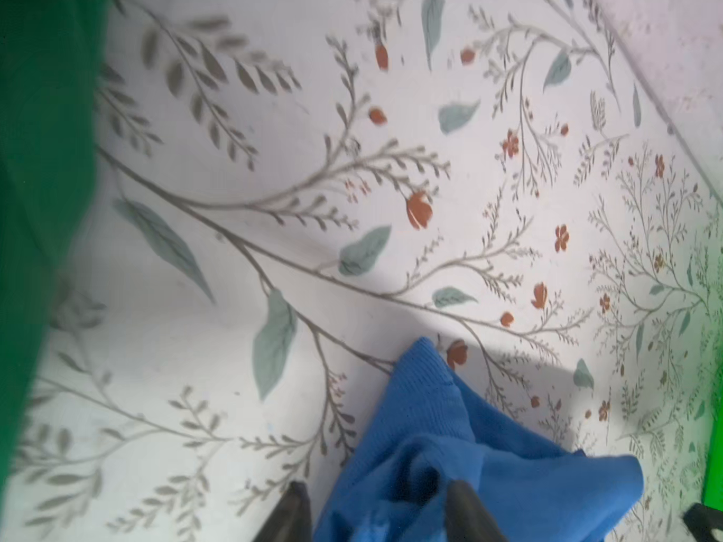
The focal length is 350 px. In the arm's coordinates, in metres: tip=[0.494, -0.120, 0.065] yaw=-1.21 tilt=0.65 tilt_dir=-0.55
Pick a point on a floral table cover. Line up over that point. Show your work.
Floral table cover: at (387, 165)
Where the gripper would land: (303, 420)
Error right in the picture ≈ 0.040 m
Error up in the picture ≈ 0.101 m
Picture right, in the arm's axes = (cos(yaw), sin(yaw)) = (cos(-1.21), sin(-1.21)) = (0.353, -0.936)
Picture up, in the arm's axes = (-sin(yaw), cos(yaw)) = (0.936, 0.353)
Move = error right · picture right + error up · picture up = 0.040 · (0.353, -0.936) + 0.101 · (0.936, 0.353) = (0.109, -0.002) m
New position = tip + move = (0.494, -0.120) + (0.109, -0.002) = (0.603, -0.122) m
Distance to move = √(0.109² + (-0.002)²) = 0.109 m
Lined up to begin with (within 0.02 m)? 0.109 ≥ 0.02, so no
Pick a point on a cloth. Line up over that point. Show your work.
Cloth: at (2, 46)
Where the gripper would land: (303, 420)
Error right in the picture ≈ -0.075 m
Error up in the picture ≈ 0.105 m
Picture right, in the arm's axes = (cos(yaw), sin(yaw)) = (cos(-1.21), sin(-1.21)) = (0.353, -0.936)
Picture up, in the arm's axes = (-sin(yaw), cos(yaw)) = (0.936, 0.353)
Move = error right · picture right + error up · picture up = -0.075 · (0.353, -0.936) + 0.105 · (0.936, 0.353) = (0.072, 0.107) m
New position = tip + move = (0.494, -0.120) + (0.072, 0.107) = (0.566, -0.013) m
Distance to move = √(0.072² + 0.107²) = 0.129 m
Lined up to begin with (within 0.02 m)? 0.129 ≥ 0.02, so no
